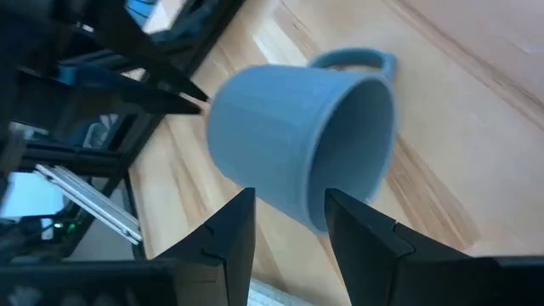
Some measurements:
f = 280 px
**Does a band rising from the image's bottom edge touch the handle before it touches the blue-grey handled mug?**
no

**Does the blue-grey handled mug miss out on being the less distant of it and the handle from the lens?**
no

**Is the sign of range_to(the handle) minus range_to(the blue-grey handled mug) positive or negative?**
positive

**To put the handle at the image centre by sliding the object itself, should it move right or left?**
left

